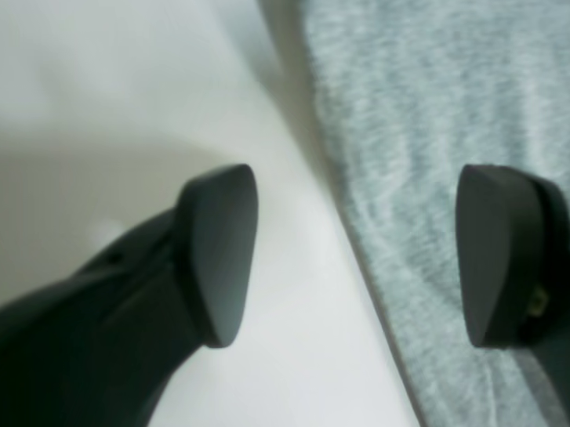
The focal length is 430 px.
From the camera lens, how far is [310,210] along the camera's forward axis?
0.471 feet

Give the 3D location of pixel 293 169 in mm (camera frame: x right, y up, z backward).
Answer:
(4, 15, -144)

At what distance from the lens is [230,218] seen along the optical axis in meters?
0.103

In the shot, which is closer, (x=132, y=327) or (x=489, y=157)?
(x=132, y=327)

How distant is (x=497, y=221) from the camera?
7.9 cm

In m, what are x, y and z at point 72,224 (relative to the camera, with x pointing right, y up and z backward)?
(-0.059, -0.003, -0.135)

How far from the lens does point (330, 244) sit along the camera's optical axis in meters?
0.144

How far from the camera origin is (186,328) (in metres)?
0.093

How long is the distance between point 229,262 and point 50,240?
62 millimetres

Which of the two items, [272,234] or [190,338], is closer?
[190,338]

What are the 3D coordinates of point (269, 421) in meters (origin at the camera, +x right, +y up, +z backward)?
(-0.004, -0.064, -0.134)

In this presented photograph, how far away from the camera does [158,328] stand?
8.5 centimetres

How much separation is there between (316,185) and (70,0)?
0.092m

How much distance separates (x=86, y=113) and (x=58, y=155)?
15mm

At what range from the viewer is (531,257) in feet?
0.233

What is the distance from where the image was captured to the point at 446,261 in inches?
5.71

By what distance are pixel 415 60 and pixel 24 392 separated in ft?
0.488

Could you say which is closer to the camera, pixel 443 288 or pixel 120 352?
pixel 120 352

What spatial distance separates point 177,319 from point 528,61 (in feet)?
0.535

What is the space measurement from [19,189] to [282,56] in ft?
0.286

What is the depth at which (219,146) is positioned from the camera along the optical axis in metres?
0.141
